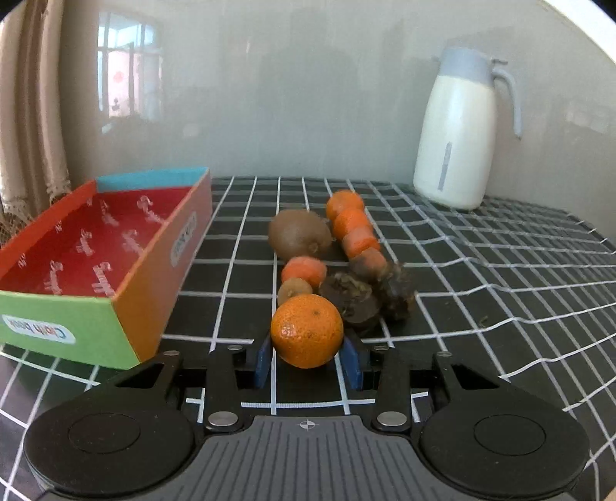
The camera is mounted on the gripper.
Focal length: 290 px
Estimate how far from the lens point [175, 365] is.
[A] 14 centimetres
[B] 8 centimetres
B

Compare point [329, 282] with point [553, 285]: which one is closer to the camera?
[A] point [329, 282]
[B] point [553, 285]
A

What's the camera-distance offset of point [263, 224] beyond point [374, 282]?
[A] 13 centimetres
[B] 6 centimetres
A

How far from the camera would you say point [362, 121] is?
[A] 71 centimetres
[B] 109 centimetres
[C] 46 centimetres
C

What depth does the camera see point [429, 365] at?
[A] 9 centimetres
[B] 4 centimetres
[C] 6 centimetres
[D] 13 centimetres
A

